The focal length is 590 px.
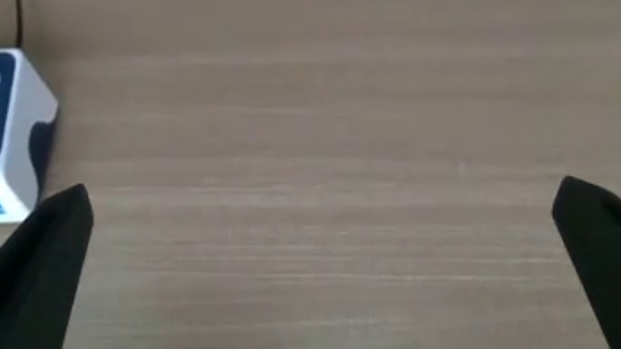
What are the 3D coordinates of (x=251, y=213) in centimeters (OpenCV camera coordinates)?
(-4.2, 2.8, 41.3)

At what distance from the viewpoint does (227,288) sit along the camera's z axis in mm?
381

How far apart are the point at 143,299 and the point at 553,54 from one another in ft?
1.209

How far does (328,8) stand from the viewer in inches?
20.60

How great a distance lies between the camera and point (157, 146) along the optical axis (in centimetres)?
44.6

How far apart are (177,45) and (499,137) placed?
271 millimetres

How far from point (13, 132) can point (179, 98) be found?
13.1 cm

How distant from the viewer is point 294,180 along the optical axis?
0.428m

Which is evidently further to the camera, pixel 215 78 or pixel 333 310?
pixel 215 78

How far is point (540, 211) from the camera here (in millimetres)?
413

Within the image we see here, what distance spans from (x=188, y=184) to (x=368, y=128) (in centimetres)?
14.1

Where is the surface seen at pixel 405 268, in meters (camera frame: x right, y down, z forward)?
(0.063, 0.063, 0.389)

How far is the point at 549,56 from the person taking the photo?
488 mm

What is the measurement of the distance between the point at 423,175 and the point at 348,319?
12.2cm

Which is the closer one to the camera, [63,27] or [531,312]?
[531,312]

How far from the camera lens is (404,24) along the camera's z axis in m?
0.510

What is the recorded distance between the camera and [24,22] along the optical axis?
527 mm

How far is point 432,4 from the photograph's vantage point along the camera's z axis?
52.2 cm

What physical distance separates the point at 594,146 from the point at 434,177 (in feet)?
0.395

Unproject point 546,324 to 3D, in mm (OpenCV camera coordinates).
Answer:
(148, 95, 370)

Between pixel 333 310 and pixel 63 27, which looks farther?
pixel 63 27
